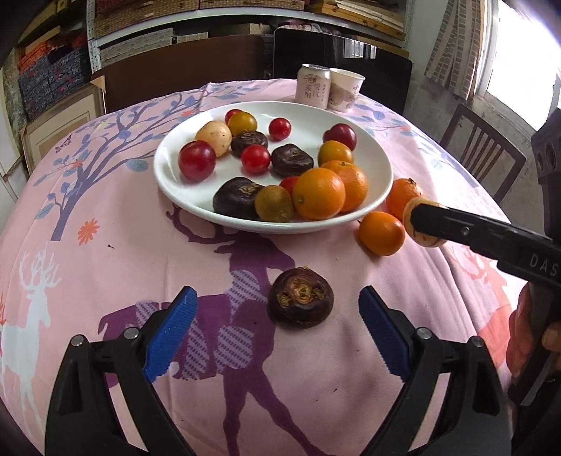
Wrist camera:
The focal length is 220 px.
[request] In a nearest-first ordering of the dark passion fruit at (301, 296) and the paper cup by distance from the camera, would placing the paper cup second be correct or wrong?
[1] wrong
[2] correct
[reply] [2] correct
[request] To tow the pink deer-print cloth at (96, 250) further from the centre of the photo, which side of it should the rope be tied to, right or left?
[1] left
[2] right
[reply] [1] left
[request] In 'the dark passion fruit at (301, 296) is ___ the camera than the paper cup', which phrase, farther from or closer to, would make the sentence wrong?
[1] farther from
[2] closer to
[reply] [1] farther from
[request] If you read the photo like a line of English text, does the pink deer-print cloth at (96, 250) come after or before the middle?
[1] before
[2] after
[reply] [1] before
